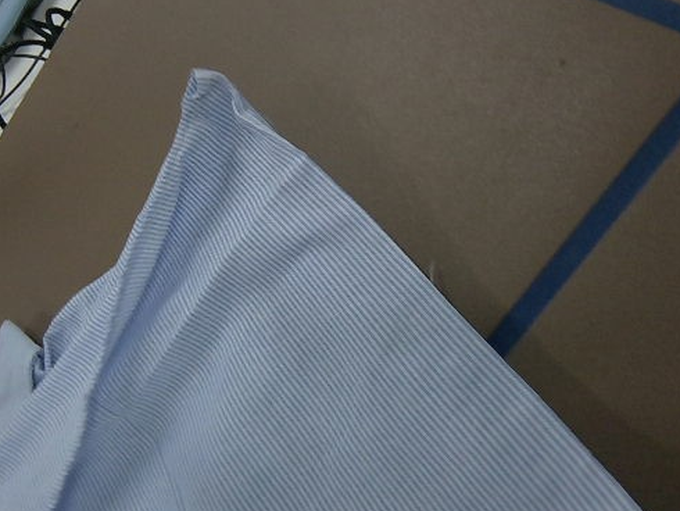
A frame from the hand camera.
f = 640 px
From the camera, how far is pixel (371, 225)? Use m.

approximately 0.284 meters

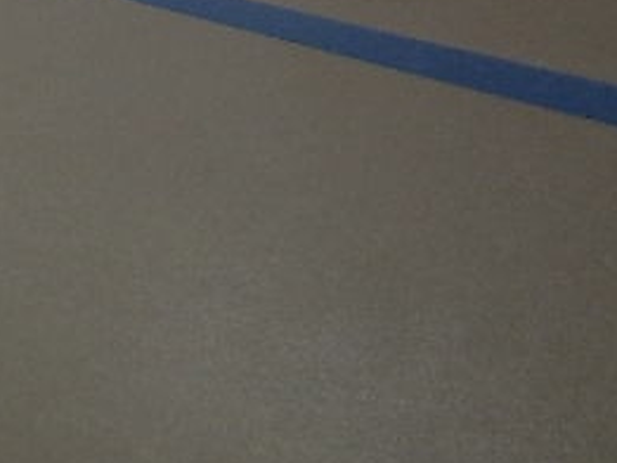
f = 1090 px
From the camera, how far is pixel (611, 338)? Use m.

approximately 0.229 meters

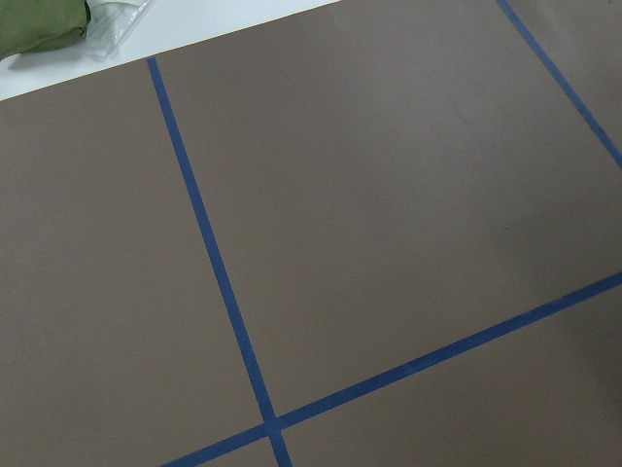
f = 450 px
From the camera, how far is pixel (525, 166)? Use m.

approximately 0.442 meters

